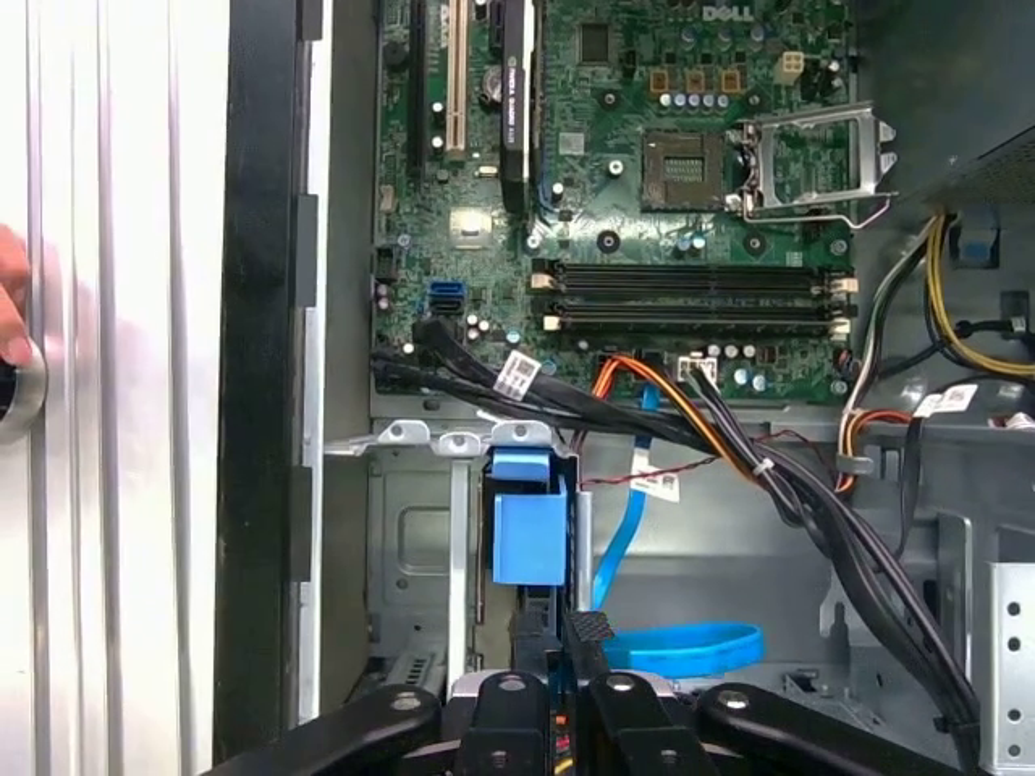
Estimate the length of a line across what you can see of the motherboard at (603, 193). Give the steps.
True size ≈ 23.3 cm
Opposite edges: (379, 186), (845, 201)
Size in the image = √((845 - 379)² + (201 - 186)²) = 466 px
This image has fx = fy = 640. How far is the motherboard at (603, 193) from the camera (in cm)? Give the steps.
Depth = focal length · true size / size in the image = 640 · 23.3 / 466 = 32.0 cm
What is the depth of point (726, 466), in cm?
34.7
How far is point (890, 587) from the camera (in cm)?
24.3
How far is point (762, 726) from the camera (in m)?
0.102
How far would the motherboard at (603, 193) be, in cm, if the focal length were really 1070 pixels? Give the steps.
Depth = focal length · true size / size in the image = 1070 · 23.3 / 466 = 53.5 cm
